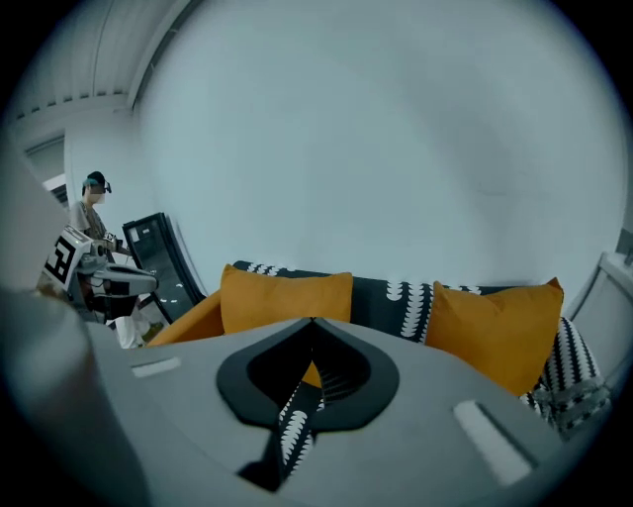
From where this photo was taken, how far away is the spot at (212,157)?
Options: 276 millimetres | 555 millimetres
555 millimetres

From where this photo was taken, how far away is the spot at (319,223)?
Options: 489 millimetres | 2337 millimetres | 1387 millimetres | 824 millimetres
489 millimetres

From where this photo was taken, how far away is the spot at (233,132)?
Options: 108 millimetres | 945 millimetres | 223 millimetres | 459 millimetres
459 millimetres

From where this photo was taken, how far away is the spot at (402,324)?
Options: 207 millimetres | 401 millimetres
401 millimetres

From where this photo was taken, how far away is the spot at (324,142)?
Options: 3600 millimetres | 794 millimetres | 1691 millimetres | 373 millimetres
373 millimetres

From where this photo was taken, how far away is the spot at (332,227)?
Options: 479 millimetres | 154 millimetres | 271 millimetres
479 millimetres

